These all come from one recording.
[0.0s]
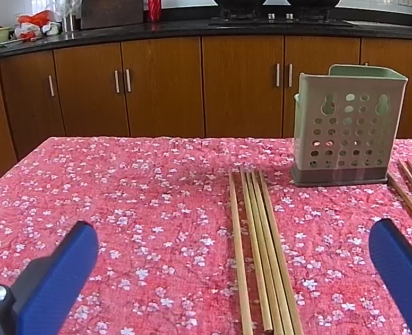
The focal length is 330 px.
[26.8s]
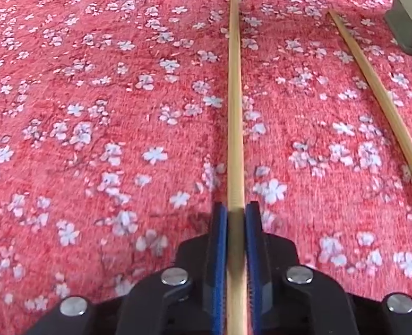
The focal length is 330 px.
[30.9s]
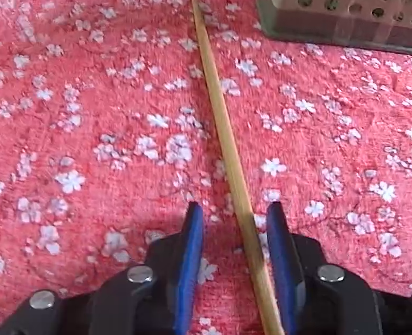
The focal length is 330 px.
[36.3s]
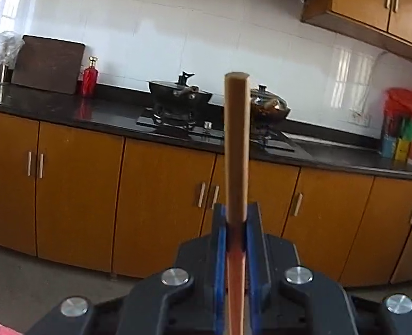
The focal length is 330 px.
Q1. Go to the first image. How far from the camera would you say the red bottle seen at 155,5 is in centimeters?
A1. 178.2 centimetres.

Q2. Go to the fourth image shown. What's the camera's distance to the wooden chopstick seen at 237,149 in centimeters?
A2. 9.5 centimetres.

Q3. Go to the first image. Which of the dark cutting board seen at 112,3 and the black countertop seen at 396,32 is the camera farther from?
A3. The dark cutting board.

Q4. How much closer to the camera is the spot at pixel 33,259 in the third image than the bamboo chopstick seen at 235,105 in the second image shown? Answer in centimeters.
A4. 4.2 centimetres.

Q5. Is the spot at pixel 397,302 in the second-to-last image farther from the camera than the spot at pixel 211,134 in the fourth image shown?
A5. No.

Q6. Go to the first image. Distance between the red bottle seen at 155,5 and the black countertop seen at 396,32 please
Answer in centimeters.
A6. 138.1 centimetres.

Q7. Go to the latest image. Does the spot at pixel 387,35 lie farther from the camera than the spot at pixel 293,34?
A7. No.

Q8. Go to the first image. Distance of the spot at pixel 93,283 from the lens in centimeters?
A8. 27.1 centimetres.

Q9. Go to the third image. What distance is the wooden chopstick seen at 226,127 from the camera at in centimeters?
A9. 15.4 centimetres.

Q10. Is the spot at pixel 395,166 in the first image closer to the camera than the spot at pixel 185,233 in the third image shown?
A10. No.

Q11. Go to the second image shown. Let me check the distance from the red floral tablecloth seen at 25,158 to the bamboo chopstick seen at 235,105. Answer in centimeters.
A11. 11.8 centimetres.

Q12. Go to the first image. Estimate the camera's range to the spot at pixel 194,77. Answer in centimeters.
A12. 148.6 centimetres.

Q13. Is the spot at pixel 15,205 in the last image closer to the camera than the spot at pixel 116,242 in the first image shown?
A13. No.

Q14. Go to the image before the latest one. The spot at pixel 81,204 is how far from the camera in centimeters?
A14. 13.5 centimetres.

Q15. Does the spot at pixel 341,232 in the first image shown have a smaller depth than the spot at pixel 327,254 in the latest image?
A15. Yes.

